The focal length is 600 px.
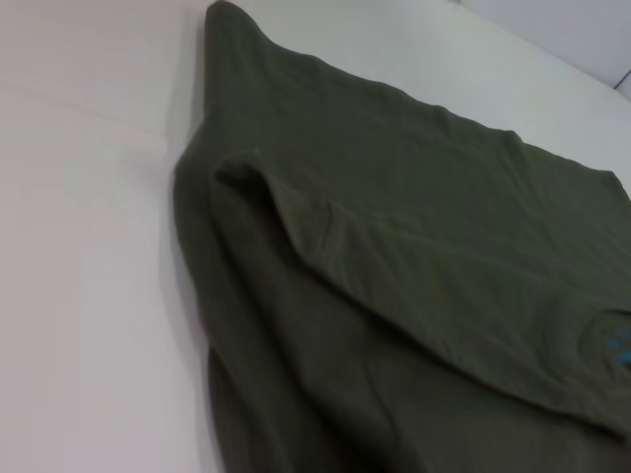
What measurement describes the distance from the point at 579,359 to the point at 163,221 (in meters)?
0.247

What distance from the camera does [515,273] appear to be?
1.261ft

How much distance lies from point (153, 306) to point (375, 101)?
0.299 meters

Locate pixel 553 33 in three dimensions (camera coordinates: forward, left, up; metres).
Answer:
(0.951, -0.383, 0.324)

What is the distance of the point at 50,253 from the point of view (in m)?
0.218

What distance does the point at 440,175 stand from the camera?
433 mm

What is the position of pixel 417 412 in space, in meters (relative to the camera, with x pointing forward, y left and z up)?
(0.248, -0.045, -0.071)

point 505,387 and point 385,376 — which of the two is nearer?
point 385,376

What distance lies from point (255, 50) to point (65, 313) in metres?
0.263

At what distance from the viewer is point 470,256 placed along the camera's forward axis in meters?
0.371

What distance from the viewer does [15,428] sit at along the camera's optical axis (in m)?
0.170

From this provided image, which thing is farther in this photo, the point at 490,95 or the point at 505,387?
the point at 490,95

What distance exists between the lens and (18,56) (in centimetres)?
28.9

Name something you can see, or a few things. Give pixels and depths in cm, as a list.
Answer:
- shirt (414, 296): 30.9 cm

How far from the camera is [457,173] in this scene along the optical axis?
0.451 metres

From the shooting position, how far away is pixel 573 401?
314 mm

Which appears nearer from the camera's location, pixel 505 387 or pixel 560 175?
pixel 505 387

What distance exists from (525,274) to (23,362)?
30.6 cm
